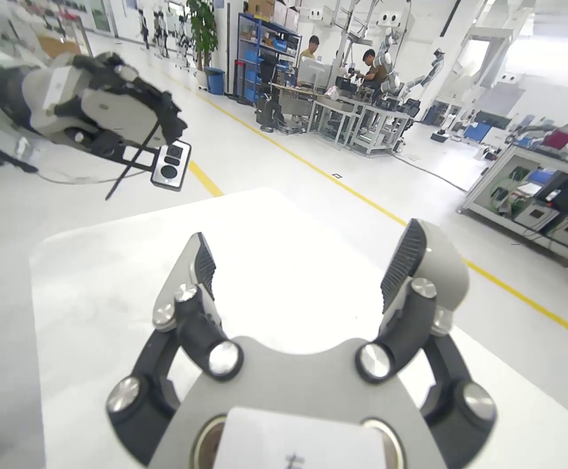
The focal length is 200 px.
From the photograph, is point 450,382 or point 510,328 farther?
point 510,328

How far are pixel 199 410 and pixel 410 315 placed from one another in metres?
0.066

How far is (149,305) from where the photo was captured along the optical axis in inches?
13.55

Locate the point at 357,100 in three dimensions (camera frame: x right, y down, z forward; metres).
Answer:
(1.052, -2.194, 3.646)

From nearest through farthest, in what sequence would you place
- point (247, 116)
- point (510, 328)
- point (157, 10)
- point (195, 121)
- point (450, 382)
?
point (450, 382) < point (510, 328) < point (195, 121) < point (247, 116) < point (157, 10)

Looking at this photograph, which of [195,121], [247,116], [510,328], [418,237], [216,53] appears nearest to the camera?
[418,237]

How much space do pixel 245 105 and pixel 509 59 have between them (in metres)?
5.875

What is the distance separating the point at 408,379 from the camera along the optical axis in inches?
13.68

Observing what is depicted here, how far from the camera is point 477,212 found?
250.9 centimetres

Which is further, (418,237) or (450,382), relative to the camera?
(418,237)

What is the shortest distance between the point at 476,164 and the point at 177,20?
804.8 cm

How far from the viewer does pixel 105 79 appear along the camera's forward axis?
0.131 metres

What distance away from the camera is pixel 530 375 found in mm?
1084

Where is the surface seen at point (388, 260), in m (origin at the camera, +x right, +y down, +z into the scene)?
(0.712, 0.333, 1.596)

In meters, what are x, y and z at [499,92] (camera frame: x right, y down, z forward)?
(4.534, -2.897, 4.506)

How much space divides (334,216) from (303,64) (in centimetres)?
327.9

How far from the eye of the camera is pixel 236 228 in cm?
54.7

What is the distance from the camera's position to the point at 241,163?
2.360 m

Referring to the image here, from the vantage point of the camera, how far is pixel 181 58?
504.0 cm

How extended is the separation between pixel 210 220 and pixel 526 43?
6.994 meters

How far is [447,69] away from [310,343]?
6542 millimetres

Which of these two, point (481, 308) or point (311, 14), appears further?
point (311, 14)

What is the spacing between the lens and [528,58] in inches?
159.31
